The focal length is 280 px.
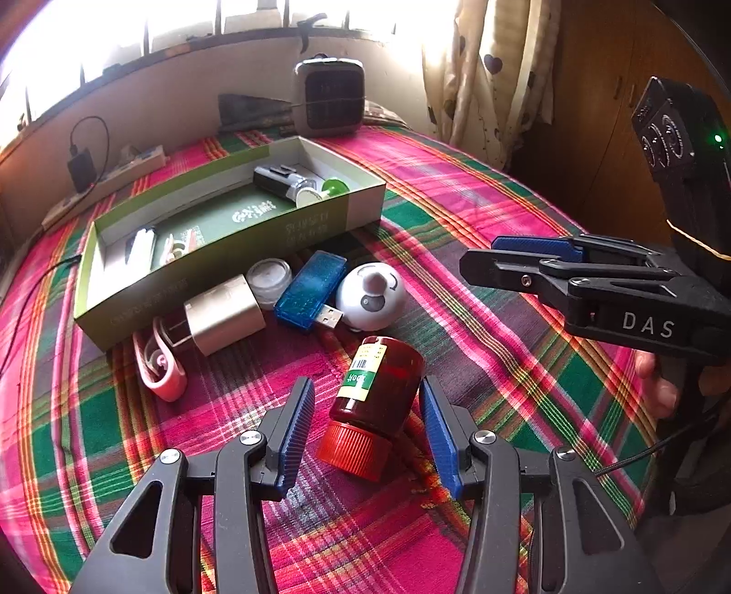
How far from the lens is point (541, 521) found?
51mm

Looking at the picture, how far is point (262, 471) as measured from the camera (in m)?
0.066

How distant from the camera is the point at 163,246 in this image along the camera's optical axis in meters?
0.189

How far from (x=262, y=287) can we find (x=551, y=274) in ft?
0.466

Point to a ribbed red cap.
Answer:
(356, 451)

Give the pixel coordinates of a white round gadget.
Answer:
(370, 296)

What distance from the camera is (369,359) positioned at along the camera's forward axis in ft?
0.361

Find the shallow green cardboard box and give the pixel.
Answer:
(219, 270)

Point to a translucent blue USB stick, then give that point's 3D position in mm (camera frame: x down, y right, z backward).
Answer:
(311,290), at (-11, -29, -153)

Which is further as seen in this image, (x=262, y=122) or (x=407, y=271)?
(x=262, y=122)

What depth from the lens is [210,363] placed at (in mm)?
134

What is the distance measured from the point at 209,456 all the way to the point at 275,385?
0.063 metres

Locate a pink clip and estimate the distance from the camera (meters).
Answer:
(160, 366), 0.116 meters

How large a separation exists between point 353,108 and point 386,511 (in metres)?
0.478

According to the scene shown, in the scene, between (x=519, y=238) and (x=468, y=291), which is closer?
(x=519, y=238)

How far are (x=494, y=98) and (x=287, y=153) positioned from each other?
0.664 meters

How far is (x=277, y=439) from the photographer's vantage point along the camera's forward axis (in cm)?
7.7

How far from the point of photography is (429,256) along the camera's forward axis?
202mm

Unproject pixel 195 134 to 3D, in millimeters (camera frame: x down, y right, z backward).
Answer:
(-340, -325, -390)

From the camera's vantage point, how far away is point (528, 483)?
6.1cm

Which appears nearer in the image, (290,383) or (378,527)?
(378,527)

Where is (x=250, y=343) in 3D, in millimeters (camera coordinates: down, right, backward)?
(18, -63, -145)

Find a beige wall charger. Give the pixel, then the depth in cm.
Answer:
(224,315), 13.1 cm
